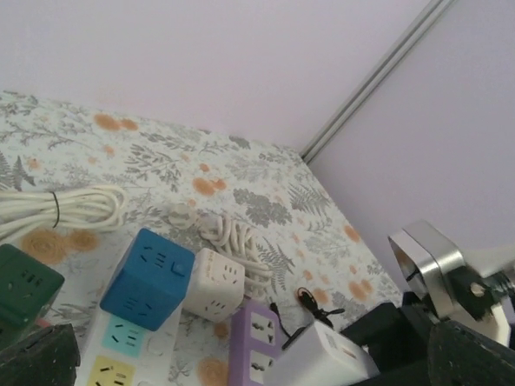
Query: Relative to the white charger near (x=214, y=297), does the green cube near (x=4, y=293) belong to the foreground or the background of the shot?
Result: The foreground.
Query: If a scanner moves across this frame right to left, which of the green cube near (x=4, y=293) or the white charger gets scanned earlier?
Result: The white charger.
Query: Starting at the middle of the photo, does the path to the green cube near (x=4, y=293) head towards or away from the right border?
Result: Away from.
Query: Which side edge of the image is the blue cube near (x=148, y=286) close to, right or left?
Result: Left.
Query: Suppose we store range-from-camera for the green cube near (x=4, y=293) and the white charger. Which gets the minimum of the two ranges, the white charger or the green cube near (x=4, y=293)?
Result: The green cube.
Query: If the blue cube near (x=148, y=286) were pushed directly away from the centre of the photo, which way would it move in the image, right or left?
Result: Left.
